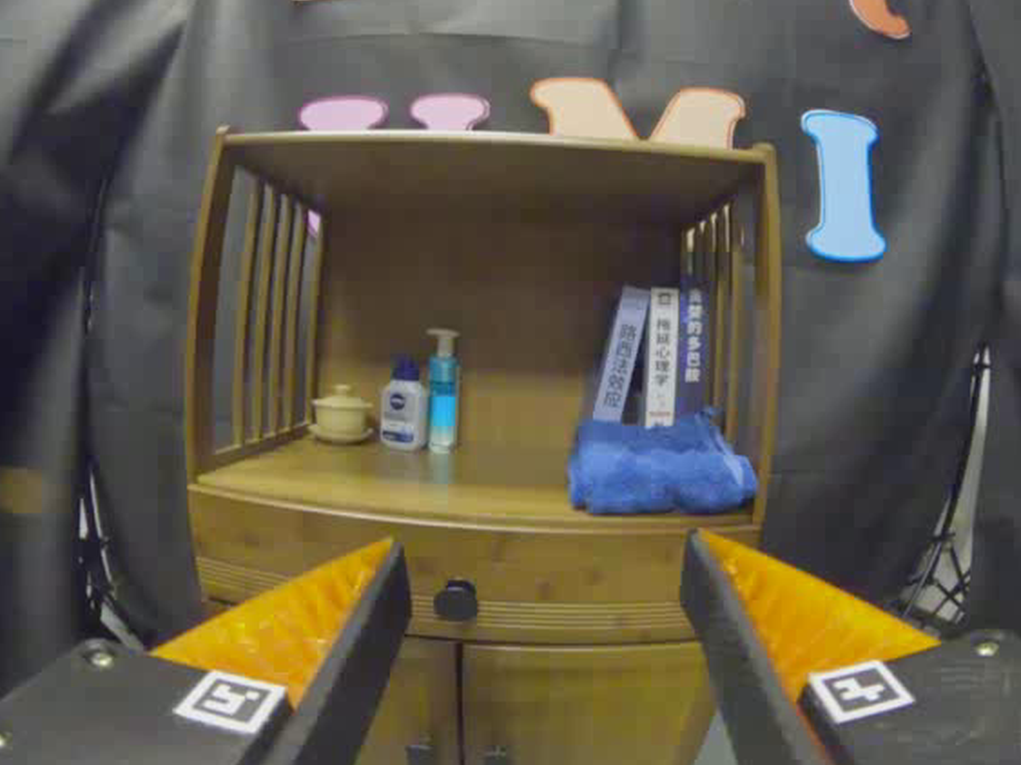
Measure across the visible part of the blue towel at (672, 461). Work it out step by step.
Physical size ≈ 16.7 cm
Edge pixels: (568, 464), (747, 460)
Size in the image = √((747 − 568)² + (464 − 460)²) = 179 px
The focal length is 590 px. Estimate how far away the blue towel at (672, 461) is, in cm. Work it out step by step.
Distance = focal length × physical size / size in the image = 590 × 16.7 / 179 = 55.0 cm
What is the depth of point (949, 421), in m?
0.999
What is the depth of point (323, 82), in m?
0.827
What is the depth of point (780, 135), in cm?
93.2
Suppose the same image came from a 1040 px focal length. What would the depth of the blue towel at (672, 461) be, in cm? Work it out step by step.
Distance = focal length × physical size / size in the image = 1040 × 16.7 / 179 = 97.0 cm
